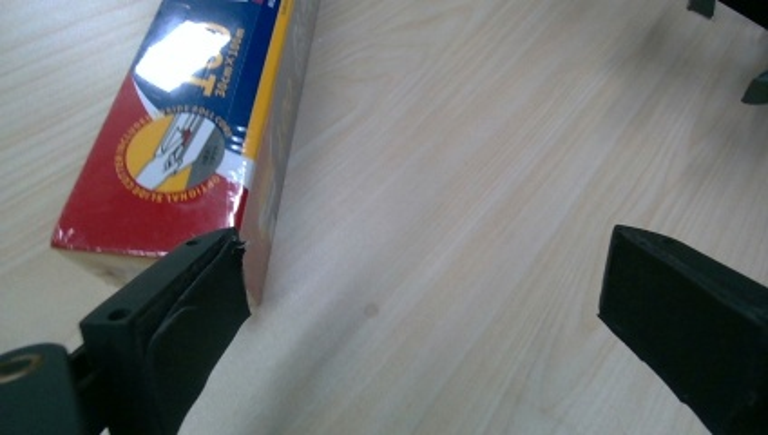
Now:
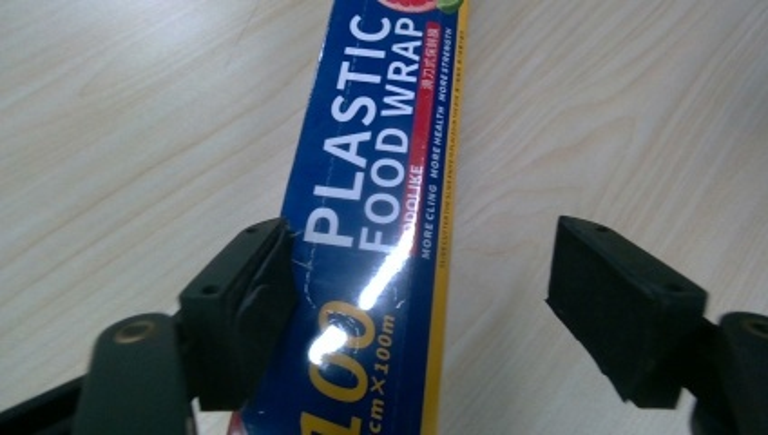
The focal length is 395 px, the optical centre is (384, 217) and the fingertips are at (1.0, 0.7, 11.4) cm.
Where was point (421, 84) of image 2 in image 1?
out of view
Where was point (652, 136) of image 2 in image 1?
[487, 17]
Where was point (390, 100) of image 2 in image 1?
out of view
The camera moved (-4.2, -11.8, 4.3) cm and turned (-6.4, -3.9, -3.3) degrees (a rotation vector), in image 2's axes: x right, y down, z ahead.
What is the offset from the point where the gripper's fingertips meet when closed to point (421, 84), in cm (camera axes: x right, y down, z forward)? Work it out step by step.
Match in image 1: out of view, so can't triangulate
Depth ≈ 14.0 cm
Right of the camera = (x - centre x) × depth / focal length = (421 - 384) × 14.0 / 395 = 1.3 cm
Down from the camera = (y - centre y) × depth / focal length = (84 - 217) × 14.0 / 395 = -4.7 cm
From the fingertips = (right, down, depth) - fingertips = (1.3, -4.7, 14.0) - (1.0, 0.7, 11.4) = (0.3, -5.4, 2.6) cm
Between the fingers? no
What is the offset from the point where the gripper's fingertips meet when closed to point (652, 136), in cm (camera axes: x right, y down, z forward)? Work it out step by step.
Match in image 1: (487, 17)
Lens distortion: small
Without the rotation = (487, 17) rotated by (6.4, 3.9, 3.3) degrees = (538, -40)
Parallax in y = -40 - 136 = -176 px
Pixels from centre = -40 - 217 = -257 px
Depth = (focal length × move down - pixels from centre × move ahead) / parallax = (395 × (-11.8) - (-257) × 4.3) / (-176) = (-4661 - (-1105.1)) / (-176) = -3555.9 / (-176) = 20.2 cm
Right of the camera ≈ 13.9 cm
Down from the camera ≈ -4.2 cm
From the fingertips = (right, down, depth) - fingertips = (13.9, -4.2, 20.2) - (1.0, 0.7, 11.4) = (12.9, -4.9, 8.8) cm
Between the fingers? no
